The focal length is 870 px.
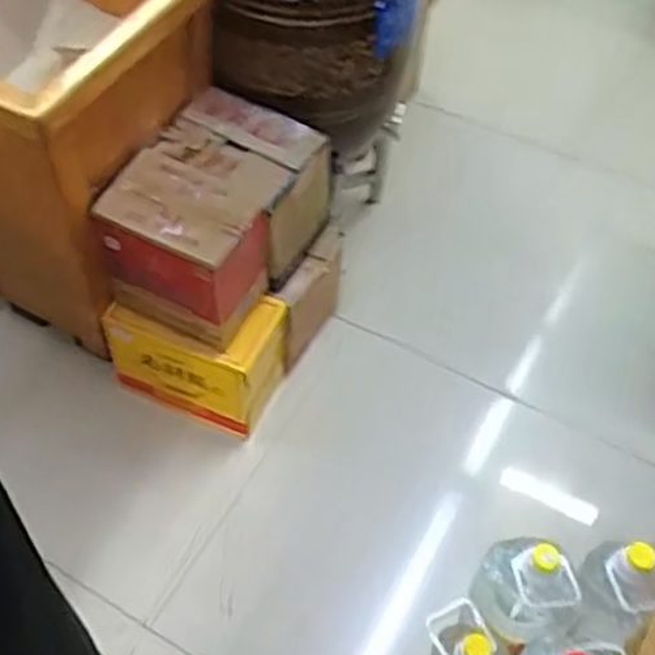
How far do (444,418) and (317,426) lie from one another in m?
0.289

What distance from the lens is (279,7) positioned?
1.505 meters

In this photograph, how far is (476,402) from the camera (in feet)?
6.489

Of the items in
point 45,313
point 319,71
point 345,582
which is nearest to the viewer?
point 319,71

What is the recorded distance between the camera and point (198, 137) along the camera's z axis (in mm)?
1563

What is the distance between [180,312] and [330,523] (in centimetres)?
59.3

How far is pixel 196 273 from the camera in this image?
1433 millimetres

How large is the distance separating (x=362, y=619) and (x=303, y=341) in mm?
613

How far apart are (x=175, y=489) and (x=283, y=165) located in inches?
26.86

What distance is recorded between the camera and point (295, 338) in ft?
6.208

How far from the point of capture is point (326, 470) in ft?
6.379

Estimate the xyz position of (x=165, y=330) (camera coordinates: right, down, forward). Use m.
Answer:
(-0.308, 0.006, 1.632)

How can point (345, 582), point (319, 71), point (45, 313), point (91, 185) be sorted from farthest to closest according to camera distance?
point (345, 582) > point (45, 313) > point (319, 71) > point (91, 185)

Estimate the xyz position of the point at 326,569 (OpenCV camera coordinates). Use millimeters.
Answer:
(-3, 503, 1840)

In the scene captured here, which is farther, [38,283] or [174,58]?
[38,283]

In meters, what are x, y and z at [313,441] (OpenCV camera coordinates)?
(-0.033, 0.257, 1.983)

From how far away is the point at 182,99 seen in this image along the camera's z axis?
1516 millimetres

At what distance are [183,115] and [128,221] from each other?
0.810ft

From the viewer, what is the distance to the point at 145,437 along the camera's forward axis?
1.779m

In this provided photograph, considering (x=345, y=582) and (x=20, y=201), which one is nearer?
(x=20, y=201)

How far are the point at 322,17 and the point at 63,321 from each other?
786mm

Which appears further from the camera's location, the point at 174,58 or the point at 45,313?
the point at 45,313

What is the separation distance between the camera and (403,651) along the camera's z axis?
6.401ft
